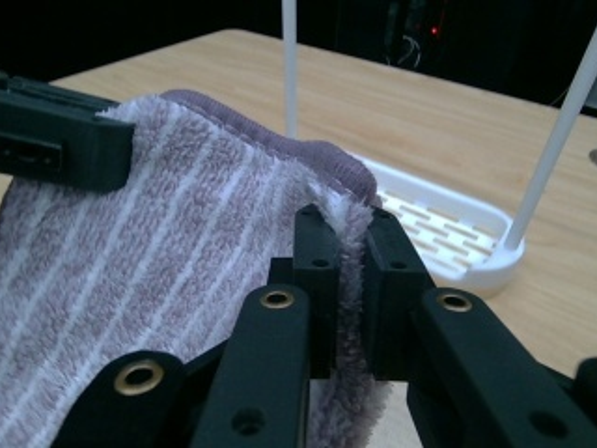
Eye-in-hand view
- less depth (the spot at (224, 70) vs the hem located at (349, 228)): The hem located at (349, 228).
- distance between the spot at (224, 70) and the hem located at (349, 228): 46 centimetres.
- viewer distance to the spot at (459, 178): 32 centimetres.
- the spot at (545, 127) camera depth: 39 centimetres.
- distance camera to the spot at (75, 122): 12 centimetres.
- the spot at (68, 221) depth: 12 centimetres.
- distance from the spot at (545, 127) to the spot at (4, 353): 45 centimetres.
